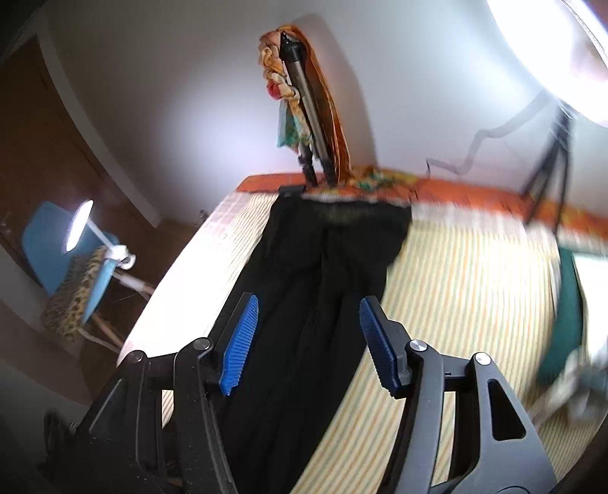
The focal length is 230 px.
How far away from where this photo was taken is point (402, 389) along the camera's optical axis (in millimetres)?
61

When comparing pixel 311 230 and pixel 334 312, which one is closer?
pixel 334 312

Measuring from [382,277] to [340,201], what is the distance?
0.183 metres

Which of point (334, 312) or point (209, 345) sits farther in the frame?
point (334, 312)

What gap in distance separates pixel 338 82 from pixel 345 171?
0.172m

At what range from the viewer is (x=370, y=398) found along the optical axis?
0.214 meters

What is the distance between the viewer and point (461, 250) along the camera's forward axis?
0.287m

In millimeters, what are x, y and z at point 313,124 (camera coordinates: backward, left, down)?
(-359, -22, -199)

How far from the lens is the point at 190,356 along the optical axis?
0.065 metres

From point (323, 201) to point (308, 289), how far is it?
189mm

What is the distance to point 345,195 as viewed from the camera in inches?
17.17

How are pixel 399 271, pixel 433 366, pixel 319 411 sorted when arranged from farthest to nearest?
pixel 399 271 > pixel 319 411 > pixel 433 366

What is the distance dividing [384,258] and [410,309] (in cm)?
8.5

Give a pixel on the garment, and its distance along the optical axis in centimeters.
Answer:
[312,304], 33.0 centimeters

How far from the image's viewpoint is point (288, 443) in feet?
0.680

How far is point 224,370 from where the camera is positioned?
0.222 feet

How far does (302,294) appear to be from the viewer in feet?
1.140

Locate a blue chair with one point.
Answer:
[49, 247]

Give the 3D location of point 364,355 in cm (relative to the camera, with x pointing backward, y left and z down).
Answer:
(-25.3, -7.8, 13.6)
